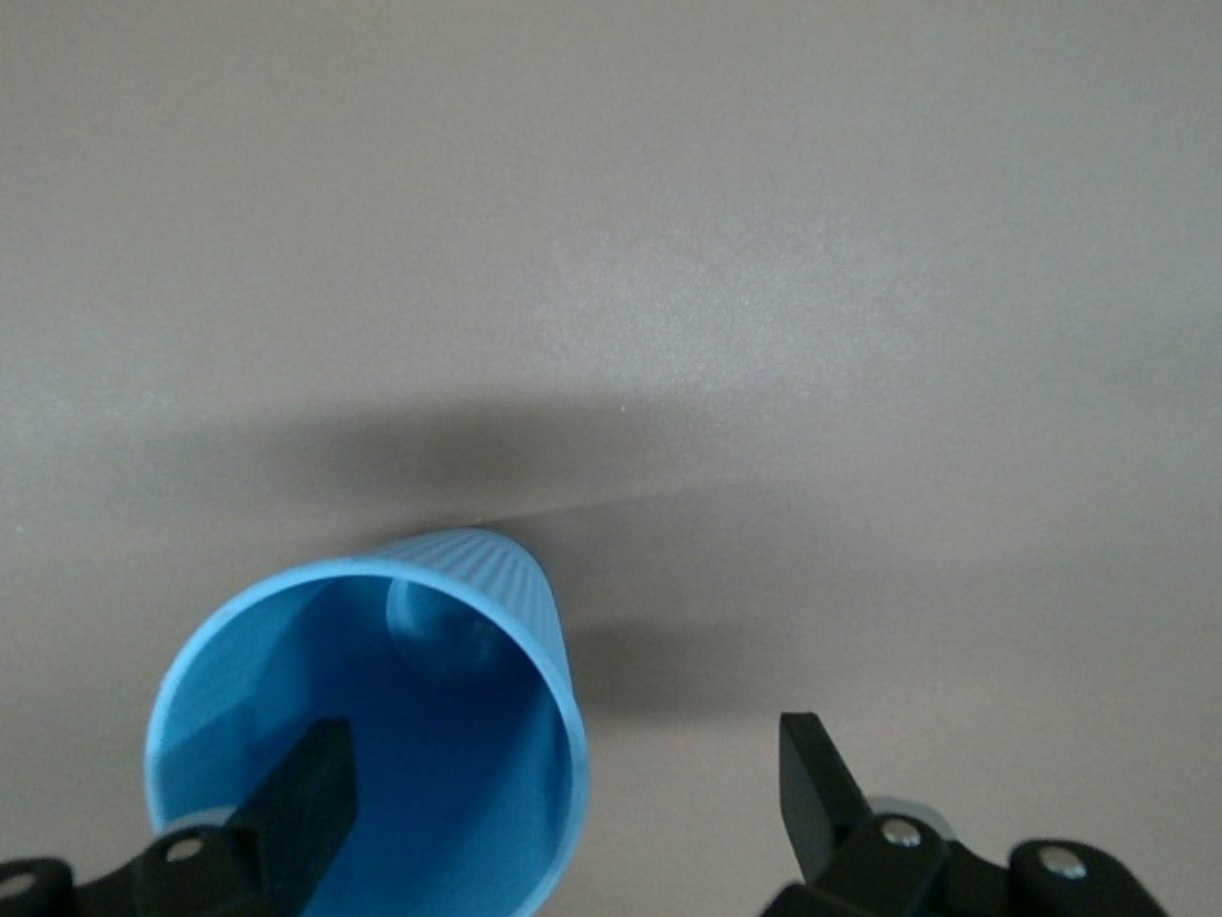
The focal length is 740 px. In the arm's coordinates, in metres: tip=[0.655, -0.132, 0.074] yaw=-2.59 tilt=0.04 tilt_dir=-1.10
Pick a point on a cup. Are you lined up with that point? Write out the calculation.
Cup: pixel (413, 767)
Spot straight below the gripper: (567, 730)
Offset right in the picture ≈ -0.045 m
Offset up in the picture ≈ -0.026 m
Picture right, in the arm's axes = (cos(yaw), sin(yaw)) = (cos(-2.59), sin(-2.59)) = (-0.852, -0.524)
Picture up, in the arm's axes = (-sin(yaw), cos(yaw)) = (0.524, -0.852)
Move = offset right × picture right + offset up × picture up = -0.045 × (-0.852, -0.524) + (-0.026) × (0.524, -0.852) = (0.025, 0.046) m
New position = tip + move = (0.655, -0.132) + (0.025, 0.046) = (0.680, -0.086) m
Distance to move = √(0.025² + 0.046²) = 0.052 m
Lined up (within 0.02 m)? 0.052 ≥ 0.02, so no
